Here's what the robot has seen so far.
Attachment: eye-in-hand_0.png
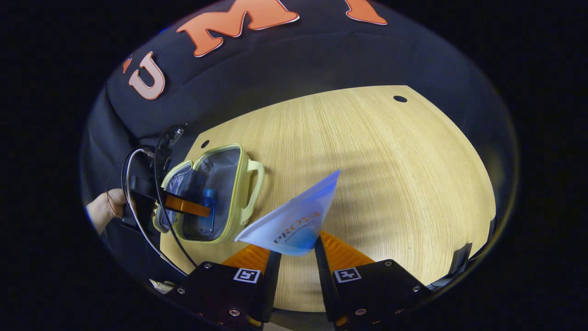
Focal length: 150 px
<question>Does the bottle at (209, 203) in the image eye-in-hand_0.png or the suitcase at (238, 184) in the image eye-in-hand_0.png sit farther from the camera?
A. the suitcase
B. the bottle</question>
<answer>B. the bottle</answer>
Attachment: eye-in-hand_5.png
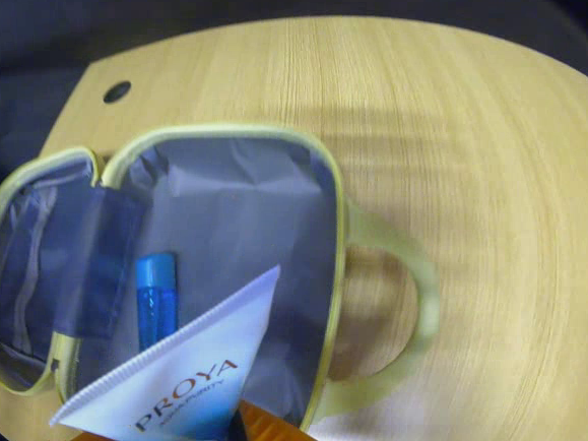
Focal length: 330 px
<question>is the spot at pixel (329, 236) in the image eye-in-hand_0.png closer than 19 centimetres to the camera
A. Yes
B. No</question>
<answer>A. Yes</answer>
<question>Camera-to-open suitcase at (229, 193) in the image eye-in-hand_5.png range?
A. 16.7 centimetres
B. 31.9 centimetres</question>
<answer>B. 31.9 centimetres</answer>
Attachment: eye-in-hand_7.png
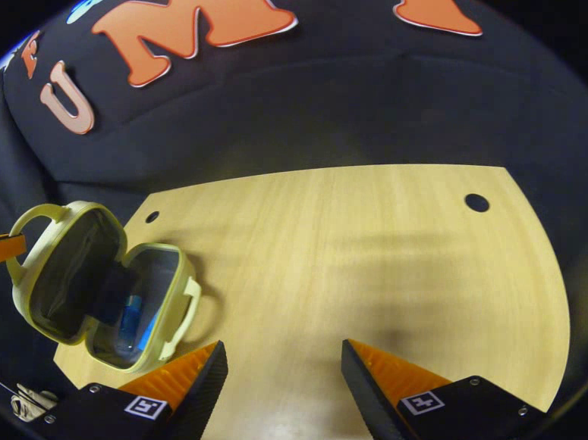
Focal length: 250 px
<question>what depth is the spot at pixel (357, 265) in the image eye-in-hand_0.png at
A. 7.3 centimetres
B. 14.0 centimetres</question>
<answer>A. 7.3 centimetres</answer>
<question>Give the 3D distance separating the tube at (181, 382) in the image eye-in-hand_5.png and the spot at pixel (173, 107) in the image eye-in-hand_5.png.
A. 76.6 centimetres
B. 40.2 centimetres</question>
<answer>B. 40.2 centimetres</answer>
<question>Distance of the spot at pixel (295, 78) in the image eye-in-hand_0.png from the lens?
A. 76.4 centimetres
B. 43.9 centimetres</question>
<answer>B. 43.9 centimetres</answer>
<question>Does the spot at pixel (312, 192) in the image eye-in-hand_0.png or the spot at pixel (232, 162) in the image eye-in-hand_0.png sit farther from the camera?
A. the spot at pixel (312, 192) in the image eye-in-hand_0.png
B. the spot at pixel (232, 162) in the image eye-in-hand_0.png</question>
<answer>B. the spot at pixel (232, 162) in the image eye-in-hand_0.png</answer>
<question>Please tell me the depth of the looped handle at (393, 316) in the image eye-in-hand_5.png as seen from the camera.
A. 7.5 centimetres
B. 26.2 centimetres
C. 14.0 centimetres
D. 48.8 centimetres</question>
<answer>B. 26.2 centimetres</answer>
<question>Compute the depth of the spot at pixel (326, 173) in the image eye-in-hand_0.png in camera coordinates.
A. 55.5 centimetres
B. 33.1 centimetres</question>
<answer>B. 33.1 centimetres</answer>
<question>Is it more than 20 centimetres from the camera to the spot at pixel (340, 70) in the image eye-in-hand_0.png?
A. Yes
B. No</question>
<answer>A. Yes</answer>
